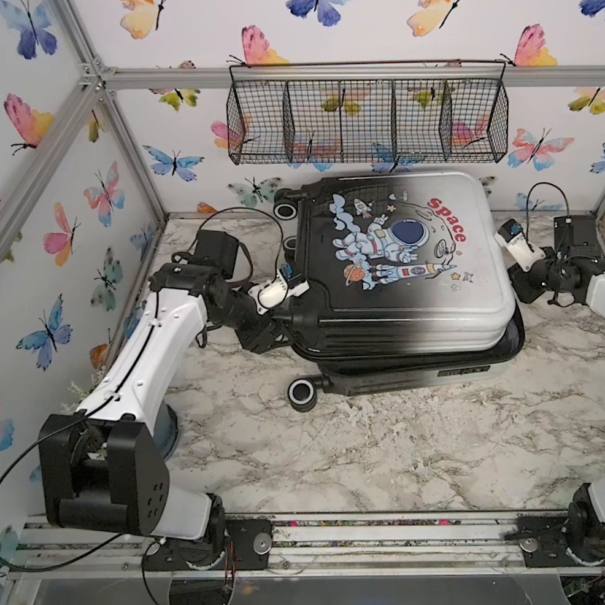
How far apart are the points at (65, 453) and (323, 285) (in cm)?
45.0
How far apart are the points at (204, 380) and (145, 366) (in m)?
0.489
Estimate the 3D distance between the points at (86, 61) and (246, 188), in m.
0.438
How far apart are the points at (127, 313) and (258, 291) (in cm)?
53.7
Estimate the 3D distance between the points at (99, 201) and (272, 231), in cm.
39.7
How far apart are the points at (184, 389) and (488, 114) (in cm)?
85.1
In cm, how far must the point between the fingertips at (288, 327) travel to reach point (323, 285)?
10.4
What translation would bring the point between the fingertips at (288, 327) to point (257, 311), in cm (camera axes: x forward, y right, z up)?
-9.6, -3.3, 3.9
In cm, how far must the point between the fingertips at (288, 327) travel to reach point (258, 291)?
12.3
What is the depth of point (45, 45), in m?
0.834
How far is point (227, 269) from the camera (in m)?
0.685
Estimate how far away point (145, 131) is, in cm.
106.4
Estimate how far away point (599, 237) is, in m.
1.222
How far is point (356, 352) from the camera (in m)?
0.812
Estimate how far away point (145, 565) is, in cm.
73.2
